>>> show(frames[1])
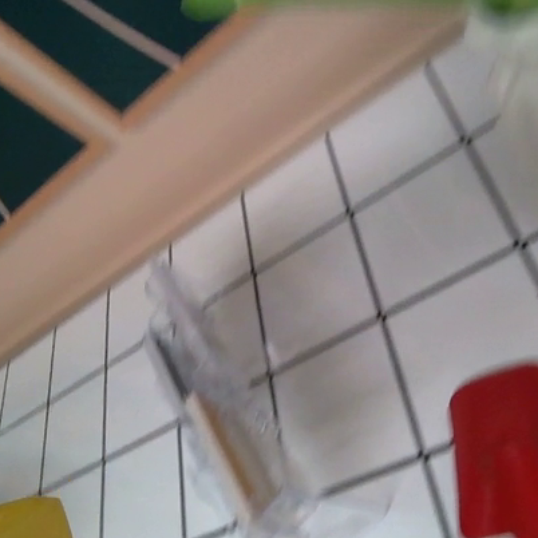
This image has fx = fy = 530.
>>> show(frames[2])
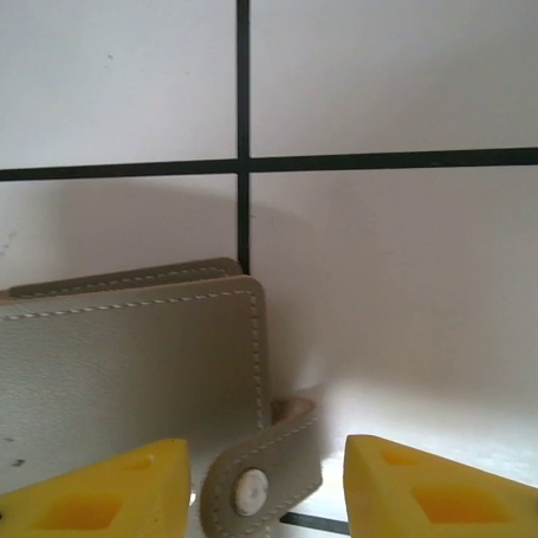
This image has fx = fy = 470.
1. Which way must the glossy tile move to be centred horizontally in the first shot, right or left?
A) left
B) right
A)
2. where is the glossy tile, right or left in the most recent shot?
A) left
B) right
A)
